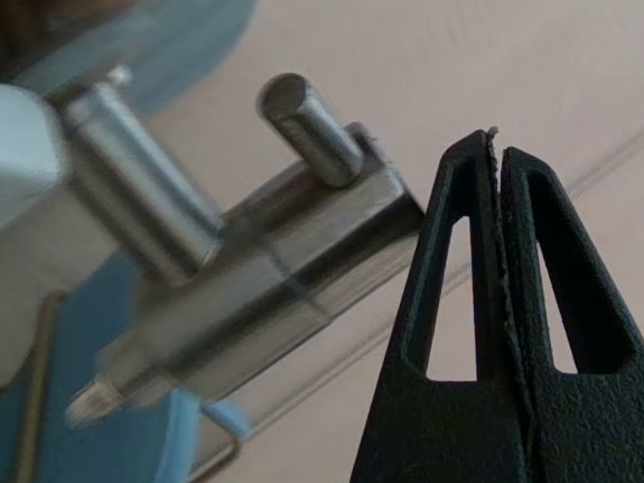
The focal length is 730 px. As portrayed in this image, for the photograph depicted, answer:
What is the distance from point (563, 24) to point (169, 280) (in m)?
0.854

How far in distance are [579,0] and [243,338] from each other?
0.863m

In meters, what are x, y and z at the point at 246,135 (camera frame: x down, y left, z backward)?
(-0.131, 0.090, -0.905)

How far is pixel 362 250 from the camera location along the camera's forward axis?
125 mm

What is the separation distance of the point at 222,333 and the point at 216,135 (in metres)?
0.808

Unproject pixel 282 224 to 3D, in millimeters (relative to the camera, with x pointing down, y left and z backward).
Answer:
(-3, 6, -126)

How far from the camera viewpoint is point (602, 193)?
3.010 ft

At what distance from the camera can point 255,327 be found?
128 millimetres

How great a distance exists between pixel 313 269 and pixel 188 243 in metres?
0.021

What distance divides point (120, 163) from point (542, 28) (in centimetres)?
84.9

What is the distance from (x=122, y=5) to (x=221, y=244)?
0.045 meters

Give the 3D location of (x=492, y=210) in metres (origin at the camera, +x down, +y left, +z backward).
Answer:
(-0.005, -0.025, -0.106)

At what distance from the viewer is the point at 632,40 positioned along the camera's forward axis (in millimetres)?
867

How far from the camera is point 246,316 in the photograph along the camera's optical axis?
0.127 meters

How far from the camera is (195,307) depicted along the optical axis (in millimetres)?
128

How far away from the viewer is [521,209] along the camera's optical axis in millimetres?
103

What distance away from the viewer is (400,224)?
12.6 cm

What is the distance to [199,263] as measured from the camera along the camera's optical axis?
0.129 metres
